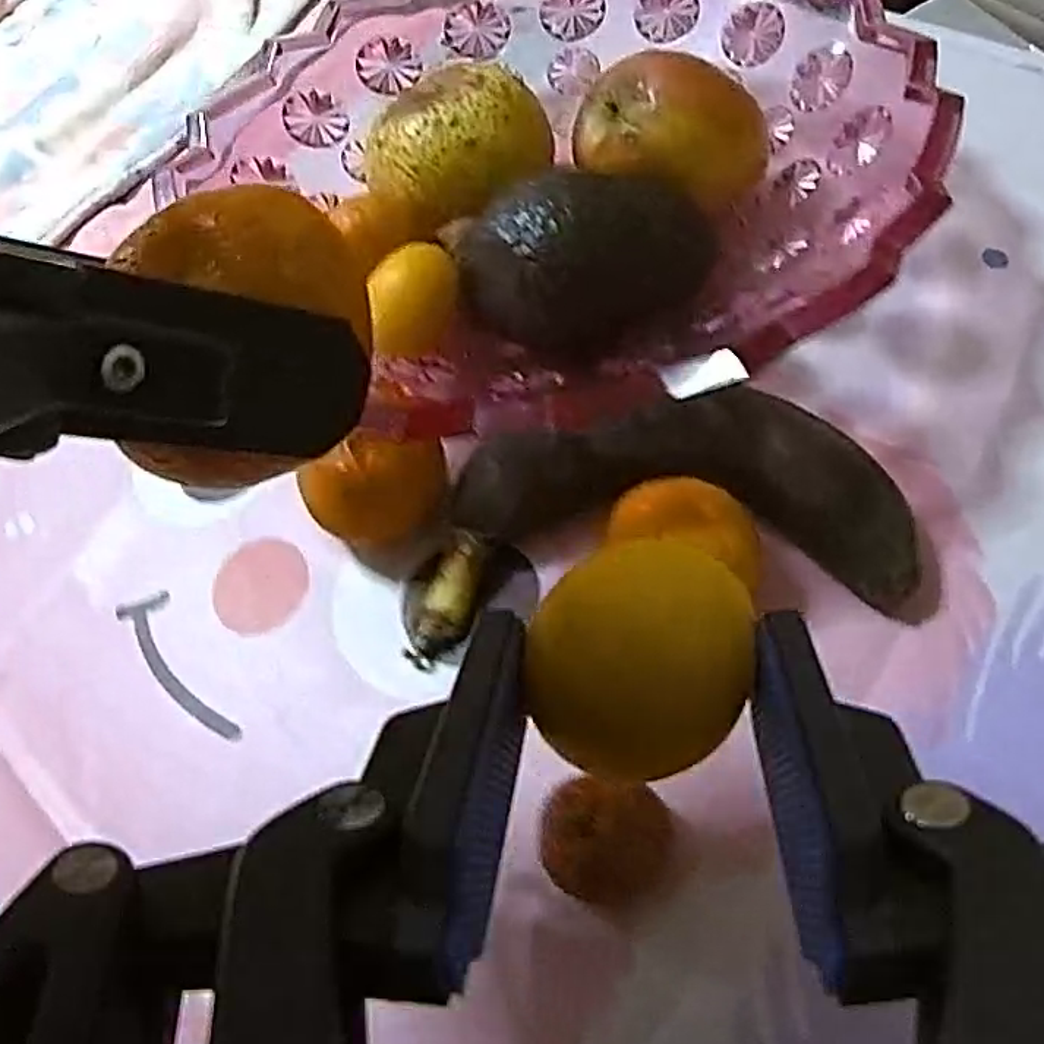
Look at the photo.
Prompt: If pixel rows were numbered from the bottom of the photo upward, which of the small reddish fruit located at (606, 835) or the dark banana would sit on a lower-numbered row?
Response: the small reddish fruit

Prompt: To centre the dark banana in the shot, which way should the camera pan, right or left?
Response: right

